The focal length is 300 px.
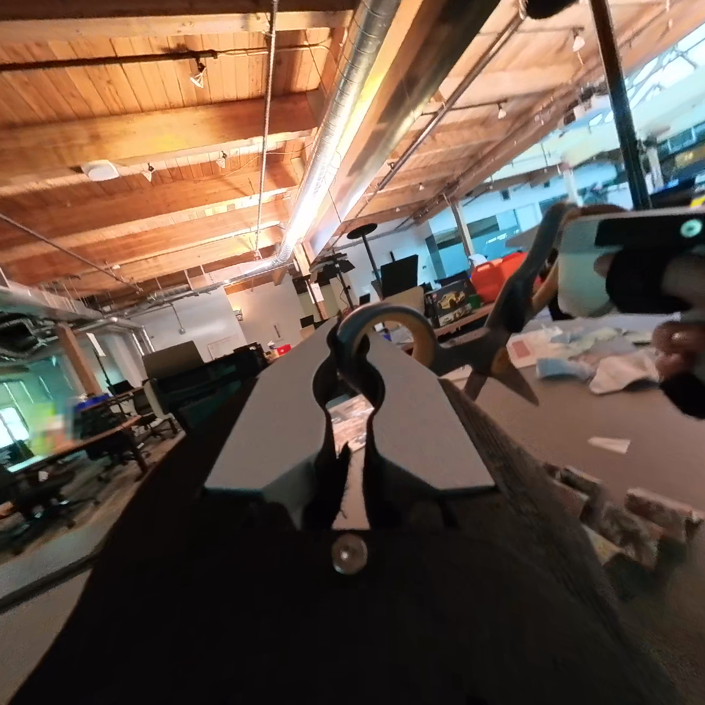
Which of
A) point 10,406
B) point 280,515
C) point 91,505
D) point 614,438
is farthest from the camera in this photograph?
point 10,406

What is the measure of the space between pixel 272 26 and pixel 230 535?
9.489 ft

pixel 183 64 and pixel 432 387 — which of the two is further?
pixel 183 64

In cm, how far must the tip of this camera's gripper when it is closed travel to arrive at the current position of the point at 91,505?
467.1

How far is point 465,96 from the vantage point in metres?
4.123

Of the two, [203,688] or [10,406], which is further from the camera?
[10,406]

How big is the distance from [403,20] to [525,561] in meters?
3.310

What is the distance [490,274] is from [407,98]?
202.0 cm

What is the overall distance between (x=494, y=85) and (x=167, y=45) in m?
4.161

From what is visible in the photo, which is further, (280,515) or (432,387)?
(432,387)

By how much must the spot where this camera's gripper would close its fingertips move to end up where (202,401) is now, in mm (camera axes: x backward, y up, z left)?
(-1079, -218, 625)

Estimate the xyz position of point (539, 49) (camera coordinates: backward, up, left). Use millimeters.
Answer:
(-4049, 4144, -2566)

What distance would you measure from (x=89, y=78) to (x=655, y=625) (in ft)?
12.831

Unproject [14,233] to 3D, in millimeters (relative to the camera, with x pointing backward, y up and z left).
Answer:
(-3499, 1405, 4003)

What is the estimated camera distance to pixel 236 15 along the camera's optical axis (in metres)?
1.951

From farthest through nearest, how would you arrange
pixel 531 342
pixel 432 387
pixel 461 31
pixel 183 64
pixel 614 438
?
1. pixel 183 64
2. pixel 461 31
3. pixel 531 342
4. pixel 614 438
5. pixel 432 387

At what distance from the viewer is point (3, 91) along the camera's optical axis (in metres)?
2.235

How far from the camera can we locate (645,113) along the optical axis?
4.759 m

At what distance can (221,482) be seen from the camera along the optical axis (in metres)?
0.065

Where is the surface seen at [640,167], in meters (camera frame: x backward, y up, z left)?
(-1.167, 0.728, -1.137)

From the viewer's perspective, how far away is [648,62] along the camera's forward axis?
4225 millimetres

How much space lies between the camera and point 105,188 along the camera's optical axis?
11.890 feet

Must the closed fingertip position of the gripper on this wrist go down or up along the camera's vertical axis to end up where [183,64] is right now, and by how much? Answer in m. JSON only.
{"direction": "up", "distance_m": 2.433}

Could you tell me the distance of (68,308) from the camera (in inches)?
192.17

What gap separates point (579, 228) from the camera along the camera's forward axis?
0.169m

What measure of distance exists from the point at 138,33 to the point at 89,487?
5.102 m

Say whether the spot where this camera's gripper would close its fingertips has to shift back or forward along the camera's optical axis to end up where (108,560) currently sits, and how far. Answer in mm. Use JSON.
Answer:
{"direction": "back", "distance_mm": 100}
